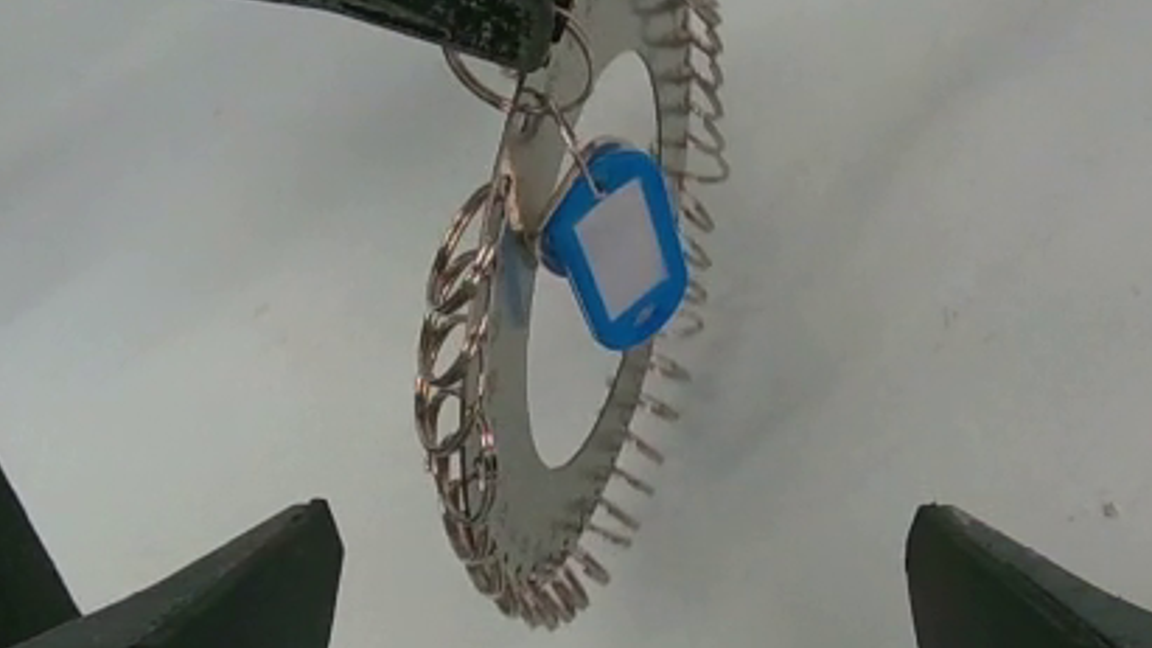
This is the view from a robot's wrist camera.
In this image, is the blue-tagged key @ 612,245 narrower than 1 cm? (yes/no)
no
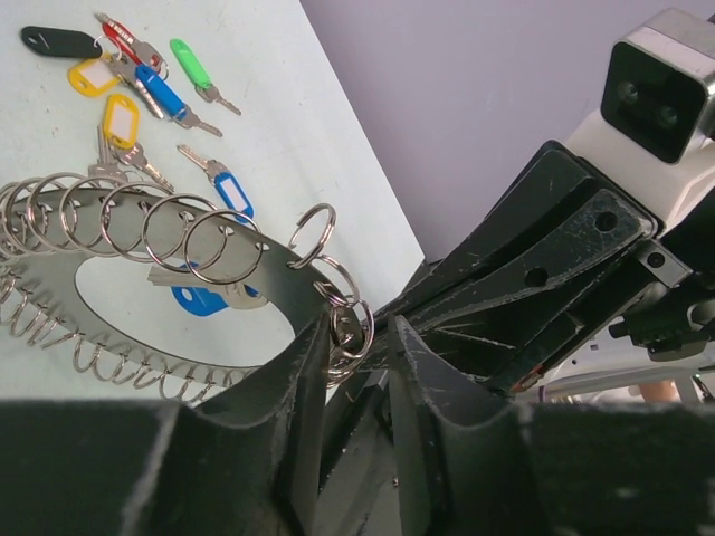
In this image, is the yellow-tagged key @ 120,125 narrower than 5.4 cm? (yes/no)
yes
